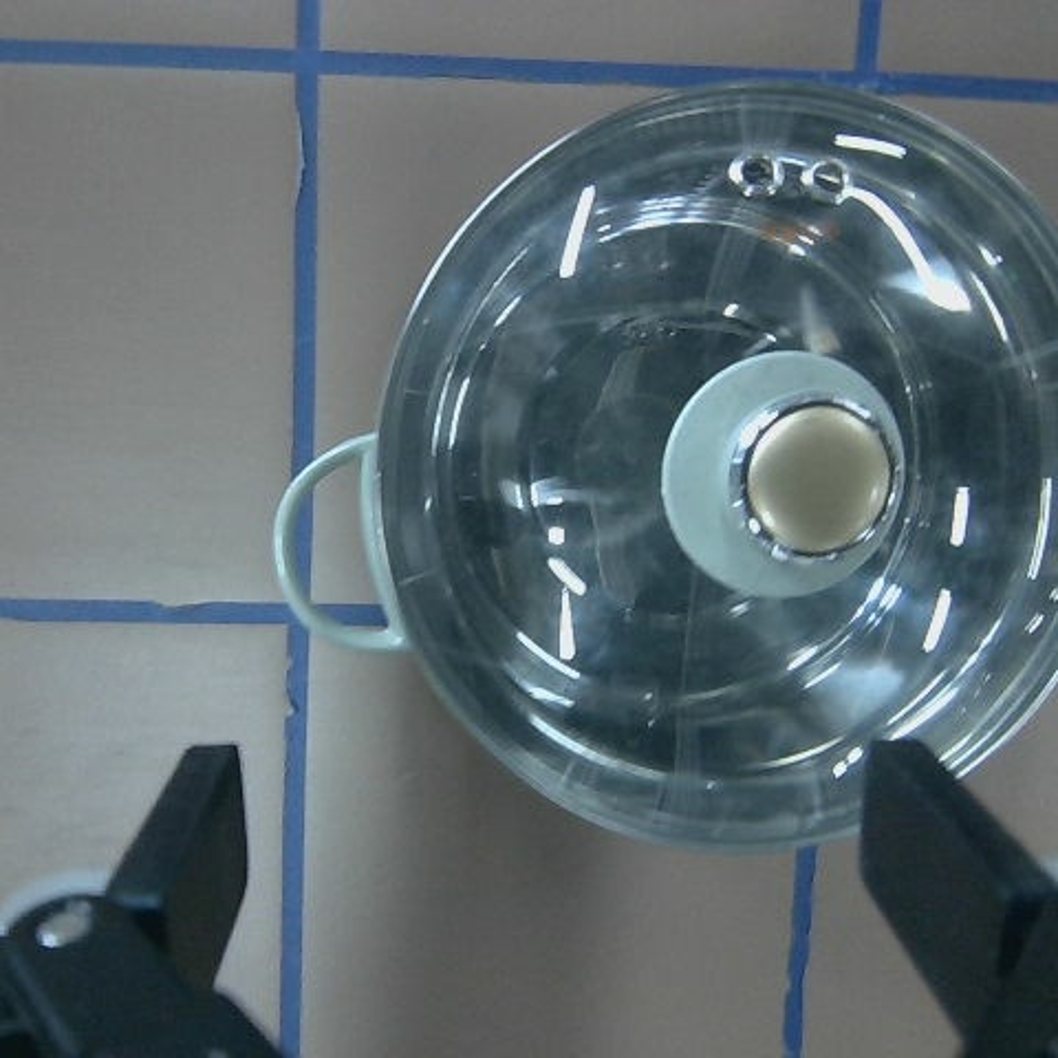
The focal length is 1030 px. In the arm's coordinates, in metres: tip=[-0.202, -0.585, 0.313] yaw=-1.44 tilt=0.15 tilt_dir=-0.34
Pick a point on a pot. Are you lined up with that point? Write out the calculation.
Pot: pixel (750, 472)
Going straight down, the gripper lands at: (472, 563)
Offset right in the image ≈ 0.066 m
Offset up in the image ≈ 0.044 m
Image right, in the arm's axes = (cos(yaw), sin(yaw)) = (cos(-1.44), sin(-1.44)) = (0.130, -0.991)
Image up, in the arm's axes = (-sin(yaw), cos(yaw)) = (0.991, 0.130)
Move = offset right × image right + offset up × image up = 0.066 × (0.130, -0.991) + 0.044 × (0.991, 0.130) = (0.052, -0.060) m
Goal = tip + move = (-0.202, -0.585) + (0.052, -0.060) = (-0.150, -0.645) m
Distance to move = √(0.052² + (-0.060)²) = 0.079 m
Lined up (within 0.02 m)? 0.079 ≥ 0.02, so no
